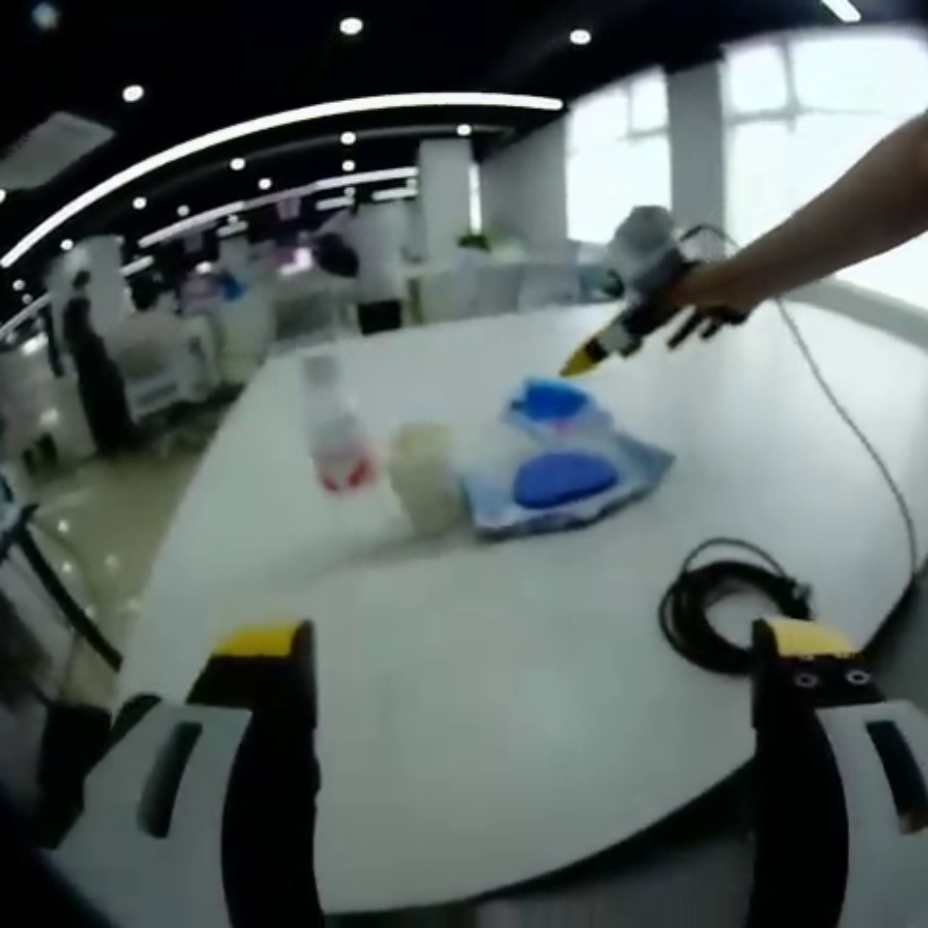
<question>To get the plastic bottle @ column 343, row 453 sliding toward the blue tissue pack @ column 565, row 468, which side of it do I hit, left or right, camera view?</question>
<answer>left</answer>
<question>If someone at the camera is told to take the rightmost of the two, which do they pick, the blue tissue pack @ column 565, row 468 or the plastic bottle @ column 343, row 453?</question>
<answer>the blue tissue pack</answer>
